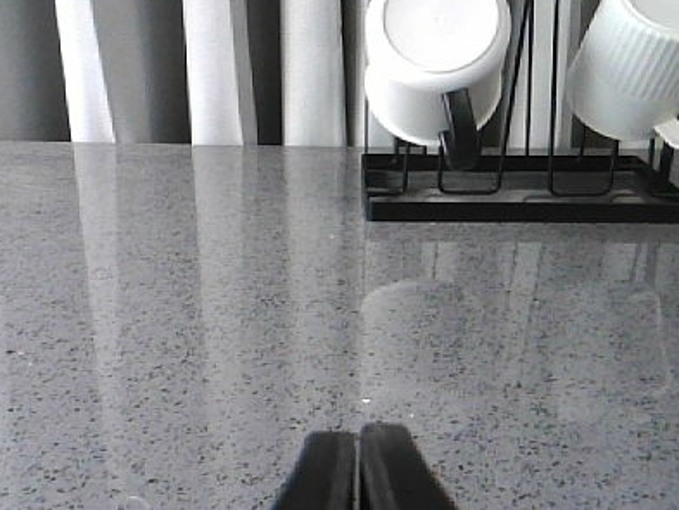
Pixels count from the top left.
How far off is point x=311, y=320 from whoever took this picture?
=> ~0.430 metres
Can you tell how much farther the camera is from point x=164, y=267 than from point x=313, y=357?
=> ~0.106 metres
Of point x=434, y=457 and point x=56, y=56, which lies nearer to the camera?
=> point x=434, y=457
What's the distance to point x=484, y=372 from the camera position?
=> ~0.379 metres
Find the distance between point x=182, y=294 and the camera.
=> ~0.463 metres
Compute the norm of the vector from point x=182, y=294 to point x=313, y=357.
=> ~0.103 metres
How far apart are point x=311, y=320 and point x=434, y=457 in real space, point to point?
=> ~0.130 metres
